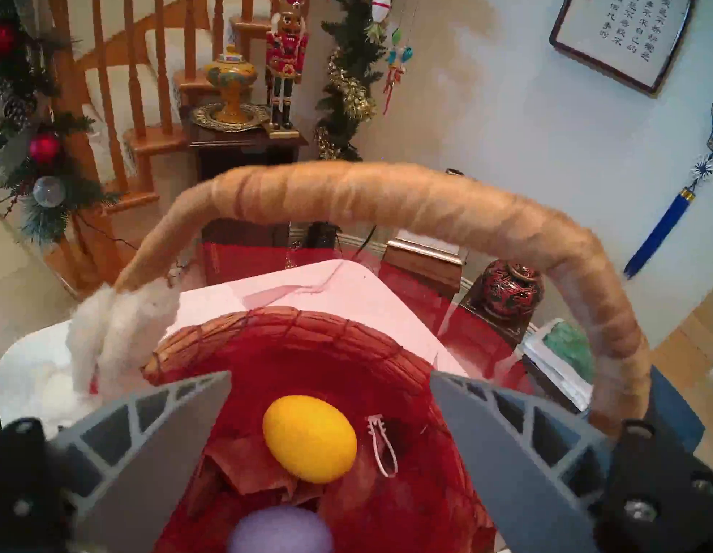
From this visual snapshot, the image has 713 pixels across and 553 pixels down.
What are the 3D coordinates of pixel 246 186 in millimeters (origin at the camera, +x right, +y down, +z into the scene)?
(-28, -23, 87)

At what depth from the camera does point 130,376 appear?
0.121m

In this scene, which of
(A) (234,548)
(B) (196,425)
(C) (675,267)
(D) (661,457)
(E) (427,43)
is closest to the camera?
(D) (661,457)

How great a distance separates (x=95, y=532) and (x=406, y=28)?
1.417m

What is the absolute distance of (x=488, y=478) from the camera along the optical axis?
8.2 centimetres

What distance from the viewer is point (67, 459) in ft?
0.192

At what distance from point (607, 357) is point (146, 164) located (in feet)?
4.521

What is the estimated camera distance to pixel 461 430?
0.097 m

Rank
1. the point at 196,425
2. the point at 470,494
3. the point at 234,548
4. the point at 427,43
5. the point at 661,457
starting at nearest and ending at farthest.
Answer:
the point at 661,457
the point at 196,425
the point at 234,548
the point at 470,494
the point at 427,43

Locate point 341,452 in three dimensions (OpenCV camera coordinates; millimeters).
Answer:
(-7, 90, 175)

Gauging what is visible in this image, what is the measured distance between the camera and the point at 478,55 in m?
1.103

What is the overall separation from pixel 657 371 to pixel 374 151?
1355 millimetres

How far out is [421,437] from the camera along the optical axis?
217 millimetres

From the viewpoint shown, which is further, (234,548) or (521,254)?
(234,548)

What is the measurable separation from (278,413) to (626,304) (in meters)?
0.161

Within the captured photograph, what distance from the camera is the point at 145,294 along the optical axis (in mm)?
120

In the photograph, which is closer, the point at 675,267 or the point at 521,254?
the point at 521,254

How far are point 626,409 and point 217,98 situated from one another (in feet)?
4.234

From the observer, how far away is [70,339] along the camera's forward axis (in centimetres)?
11.1

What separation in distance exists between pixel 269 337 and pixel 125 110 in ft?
4.083

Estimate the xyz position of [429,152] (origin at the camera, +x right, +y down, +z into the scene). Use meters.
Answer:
(0.288, -0.481, 1.362)

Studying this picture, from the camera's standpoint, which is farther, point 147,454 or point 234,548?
point 234,548

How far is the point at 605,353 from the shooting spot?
7.7 centimetres
